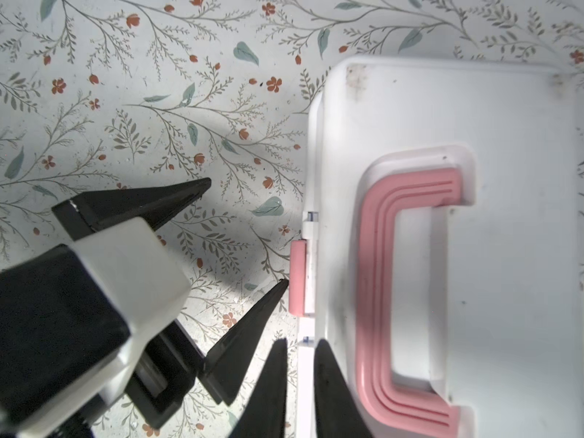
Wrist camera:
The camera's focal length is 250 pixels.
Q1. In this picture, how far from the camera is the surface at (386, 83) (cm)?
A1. 12.7

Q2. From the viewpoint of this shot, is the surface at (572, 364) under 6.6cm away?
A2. no

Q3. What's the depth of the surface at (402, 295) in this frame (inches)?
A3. 5.2

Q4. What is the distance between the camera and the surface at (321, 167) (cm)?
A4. 13.3

